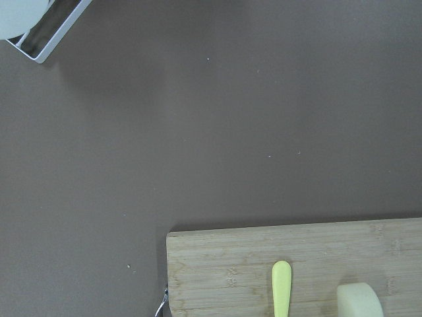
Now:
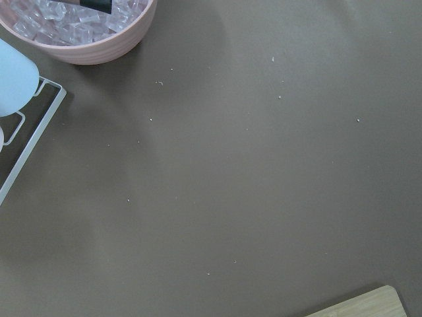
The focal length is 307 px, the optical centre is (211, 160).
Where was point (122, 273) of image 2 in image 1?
[186, 131]
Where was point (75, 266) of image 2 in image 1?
[140, 110]
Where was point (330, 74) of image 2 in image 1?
out of view
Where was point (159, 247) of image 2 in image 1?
[227, 116]
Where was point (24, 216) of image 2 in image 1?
[96, 43]
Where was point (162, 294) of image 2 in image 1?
[220, 162]
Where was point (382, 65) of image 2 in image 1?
out of view
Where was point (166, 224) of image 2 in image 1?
[241, 95]
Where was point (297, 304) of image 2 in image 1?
[345, 209]
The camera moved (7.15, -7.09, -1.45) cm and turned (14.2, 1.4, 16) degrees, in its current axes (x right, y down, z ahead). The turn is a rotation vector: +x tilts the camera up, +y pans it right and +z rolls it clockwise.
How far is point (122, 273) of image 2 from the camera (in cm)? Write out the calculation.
In image 1: (186, 131)
Lens distortion: small
Corrected for the turn = (186, 131) rotated by (-14.2, -1.4, -16) degrees = (182, 216)
Disparity in x = 182 − 122 = 60 px
Pixels from centre = 182 − 211 = -29 px
Depth = (focal length × move right − pixels from centre × move ahead) ÷ disparity = (307 × 7.15 − (-29) × (-1.45)) ÷ 60 = (2195.05 − 42.05) ÷ 60 = 2153 ÷ 60 = 35.9 cm
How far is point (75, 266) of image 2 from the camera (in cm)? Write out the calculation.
In image 1: (140, 110)
Lens distortion: small
Corrected for the turn = (140, 110) rotated by (-14.2, -1.4, -16) degrees = (132, 208)
Disparity in y = 208 − 266 = -58 px
Pixels from centre = 208 − 160 = 48 px
Depth = (focal length × move down − pixels from centre × move ahead) ÷ disparity = (307 × (-7.09) − 48 × (-1.45)) ÷ (-58) = (-2176.63 − (-69.6)) ÷ (-58) = -2107.03 ÷ (-58) = 36.3 cm
